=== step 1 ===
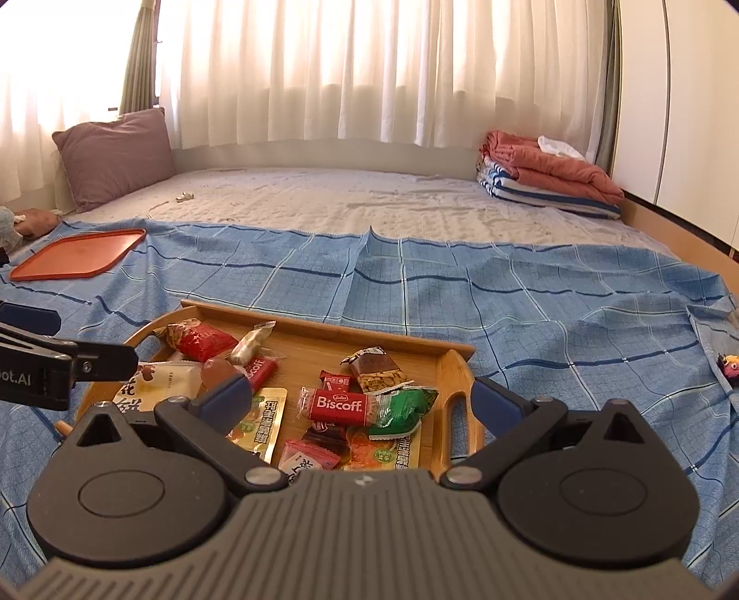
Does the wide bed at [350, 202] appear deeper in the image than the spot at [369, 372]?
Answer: Yes
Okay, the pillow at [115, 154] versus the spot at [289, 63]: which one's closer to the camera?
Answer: pillow at [115, 154]
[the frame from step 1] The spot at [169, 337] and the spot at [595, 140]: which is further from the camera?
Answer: spot at [595, 140]
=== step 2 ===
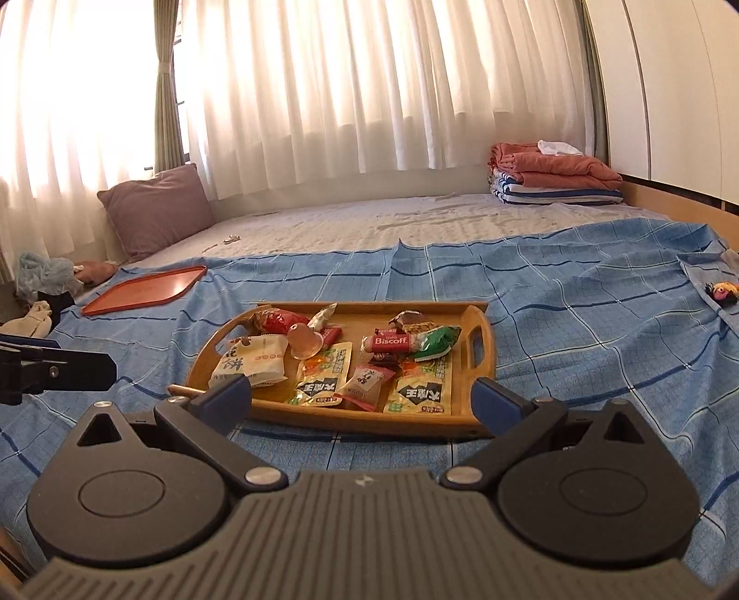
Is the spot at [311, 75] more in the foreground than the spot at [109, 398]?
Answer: No
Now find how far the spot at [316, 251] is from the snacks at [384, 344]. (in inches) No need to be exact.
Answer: 23
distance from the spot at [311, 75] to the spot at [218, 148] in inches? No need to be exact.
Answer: 26
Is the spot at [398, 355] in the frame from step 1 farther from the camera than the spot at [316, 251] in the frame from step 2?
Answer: No
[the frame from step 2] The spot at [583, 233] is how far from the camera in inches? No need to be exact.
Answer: 30
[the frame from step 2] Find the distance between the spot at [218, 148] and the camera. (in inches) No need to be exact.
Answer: 66
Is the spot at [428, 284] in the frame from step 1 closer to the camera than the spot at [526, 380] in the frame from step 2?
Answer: No
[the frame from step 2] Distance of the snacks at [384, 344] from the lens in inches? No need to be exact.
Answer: 16
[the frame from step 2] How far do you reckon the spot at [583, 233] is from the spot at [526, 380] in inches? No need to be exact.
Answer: 24
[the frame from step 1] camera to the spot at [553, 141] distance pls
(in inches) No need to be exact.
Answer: 49
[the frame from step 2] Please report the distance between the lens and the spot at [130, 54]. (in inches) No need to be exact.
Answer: 48
